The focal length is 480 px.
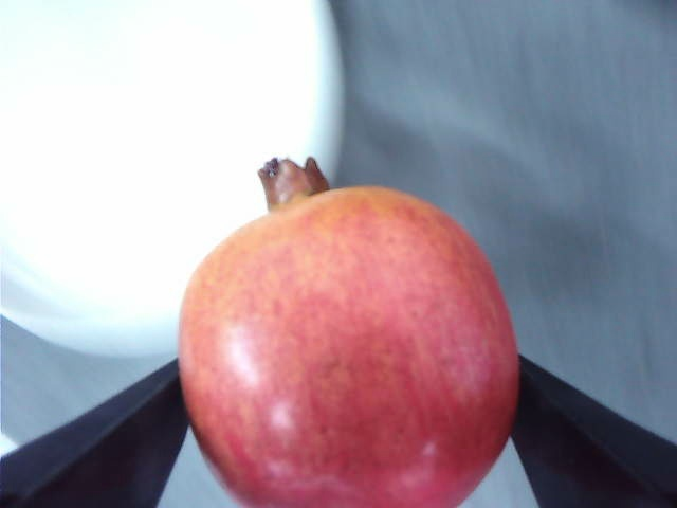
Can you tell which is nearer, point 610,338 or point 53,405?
point 610,338

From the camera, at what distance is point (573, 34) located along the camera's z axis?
0.640ft

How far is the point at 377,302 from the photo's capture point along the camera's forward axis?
82mm

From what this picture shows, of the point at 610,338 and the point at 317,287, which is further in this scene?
the point at 610,338

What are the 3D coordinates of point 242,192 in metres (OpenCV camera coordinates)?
(-0.047, -0.027, 0.213)

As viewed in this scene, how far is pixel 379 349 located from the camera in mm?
80

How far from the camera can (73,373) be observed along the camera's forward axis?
0.759ft

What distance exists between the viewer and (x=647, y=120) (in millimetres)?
191

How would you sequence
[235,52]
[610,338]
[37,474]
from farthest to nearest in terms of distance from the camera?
[235,52] → [610,338] → [37,474]

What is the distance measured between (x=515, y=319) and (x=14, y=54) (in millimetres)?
264

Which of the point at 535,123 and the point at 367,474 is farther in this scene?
the point at 535,123

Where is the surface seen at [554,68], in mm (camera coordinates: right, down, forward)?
(85, -75, 197)

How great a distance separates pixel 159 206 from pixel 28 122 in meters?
0.080

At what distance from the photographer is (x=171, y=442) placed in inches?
4.27

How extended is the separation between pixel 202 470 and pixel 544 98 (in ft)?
0.713

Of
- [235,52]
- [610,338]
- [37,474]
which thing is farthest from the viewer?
[235,52]

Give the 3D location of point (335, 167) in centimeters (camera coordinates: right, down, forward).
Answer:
(-0.5, -3.8, 21.2)

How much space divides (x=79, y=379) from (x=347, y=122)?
17.6 cm

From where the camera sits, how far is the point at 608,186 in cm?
19.3

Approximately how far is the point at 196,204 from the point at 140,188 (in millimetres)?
30

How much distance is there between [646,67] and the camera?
0.190 metres

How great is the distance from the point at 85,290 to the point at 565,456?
0.209 m

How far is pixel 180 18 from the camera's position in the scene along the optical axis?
22.0 centimetres
